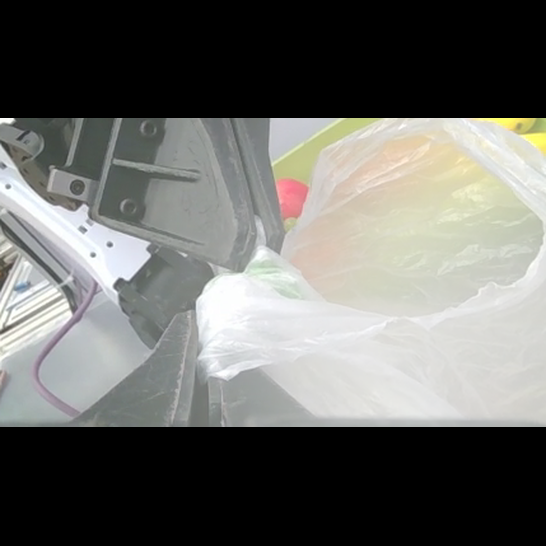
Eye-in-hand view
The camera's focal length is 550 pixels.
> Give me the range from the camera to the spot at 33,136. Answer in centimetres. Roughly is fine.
32 centimeters
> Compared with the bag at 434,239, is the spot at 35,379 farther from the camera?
Yep
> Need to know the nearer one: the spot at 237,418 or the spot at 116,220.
The spot at 237,418
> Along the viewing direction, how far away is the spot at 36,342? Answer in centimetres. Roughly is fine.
86 centimeters
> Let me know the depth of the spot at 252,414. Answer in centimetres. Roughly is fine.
8 centimeters
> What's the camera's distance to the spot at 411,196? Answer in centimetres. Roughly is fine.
18 centimeters
